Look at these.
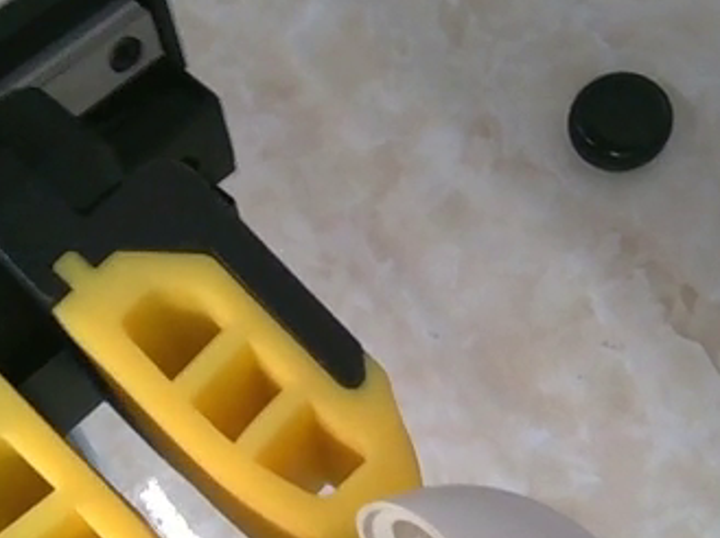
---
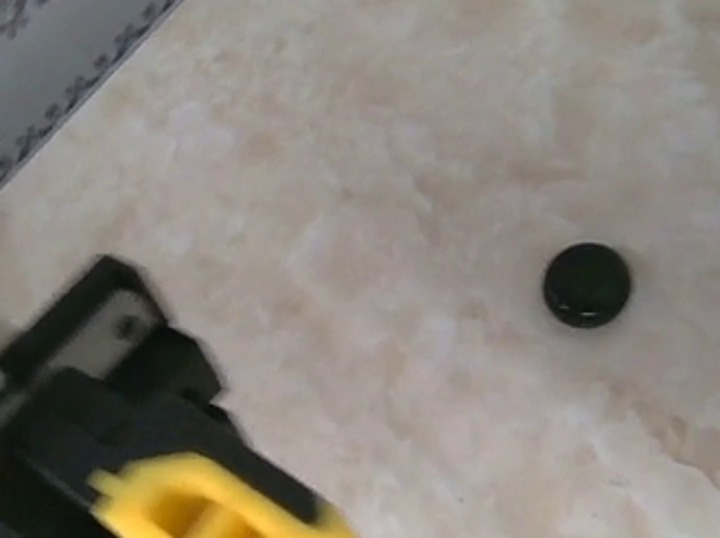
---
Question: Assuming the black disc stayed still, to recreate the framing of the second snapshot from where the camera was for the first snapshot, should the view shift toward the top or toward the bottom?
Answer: toward the top

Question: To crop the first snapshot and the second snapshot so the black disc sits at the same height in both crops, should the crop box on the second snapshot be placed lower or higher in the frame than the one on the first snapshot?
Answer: lower

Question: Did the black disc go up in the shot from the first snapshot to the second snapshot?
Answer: no

